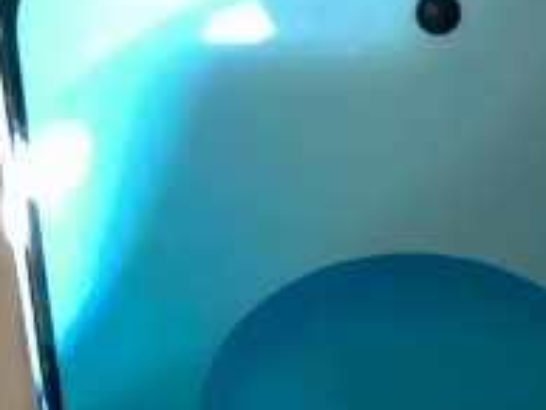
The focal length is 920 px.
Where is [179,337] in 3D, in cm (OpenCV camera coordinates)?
(-0.8, 1.2, 8.9)

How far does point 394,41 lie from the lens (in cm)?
7.4

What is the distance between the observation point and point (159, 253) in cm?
8.6

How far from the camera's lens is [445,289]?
82mm

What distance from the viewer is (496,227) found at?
3.09 inches

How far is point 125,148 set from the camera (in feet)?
0.270

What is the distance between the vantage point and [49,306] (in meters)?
0.090

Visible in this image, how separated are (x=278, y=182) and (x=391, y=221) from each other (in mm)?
10

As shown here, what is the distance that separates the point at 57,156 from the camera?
84mm

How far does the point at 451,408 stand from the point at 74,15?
1.92 inches

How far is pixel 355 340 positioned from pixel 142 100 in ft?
0.095

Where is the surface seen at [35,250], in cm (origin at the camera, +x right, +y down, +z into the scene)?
(-2.1, 0.4, 8.8)

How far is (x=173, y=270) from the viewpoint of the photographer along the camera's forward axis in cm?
8.6
